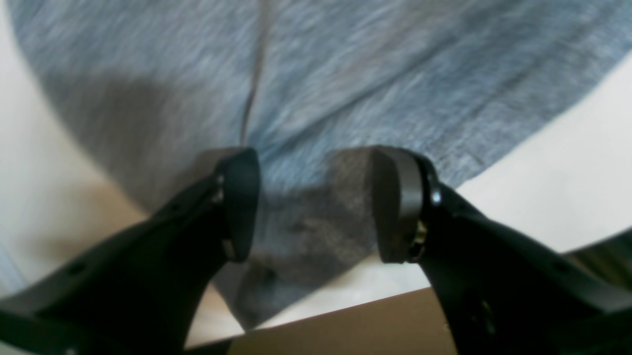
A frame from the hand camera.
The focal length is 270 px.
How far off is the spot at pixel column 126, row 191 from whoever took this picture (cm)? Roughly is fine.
About 13 cm
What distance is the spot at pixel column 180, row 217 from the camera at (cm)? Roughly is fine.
About 7 cm
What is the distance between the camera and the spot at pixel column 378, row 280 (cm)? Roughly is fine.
About 14 cm
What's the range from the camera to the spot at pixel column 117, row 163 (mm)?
About 125 mm
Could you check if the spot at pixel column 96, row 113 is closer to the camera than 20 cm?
Yes
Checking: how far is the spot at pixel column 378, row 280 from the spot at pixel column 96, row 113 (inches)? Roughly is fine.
About 6 in
